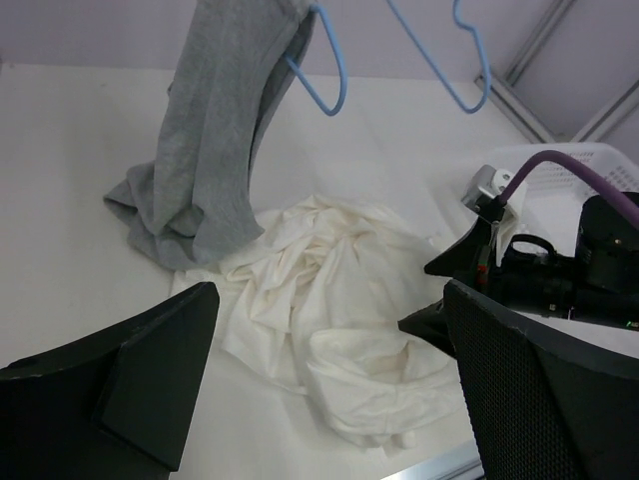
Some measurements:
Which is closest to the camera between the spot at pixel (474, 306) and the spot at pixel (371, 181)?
Should be the spot at pixel (474, 306).
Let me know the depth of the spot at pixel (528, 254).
About 355 millimeters from the camera.
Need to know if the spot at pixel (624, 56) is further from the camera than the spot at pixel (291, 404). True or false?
true
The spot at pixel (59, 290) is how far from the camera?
Around 420 millimeters.
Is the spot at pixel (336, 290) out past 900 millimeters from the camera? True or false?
false
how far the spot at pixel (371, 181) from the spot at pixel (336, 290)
~268 millimeters
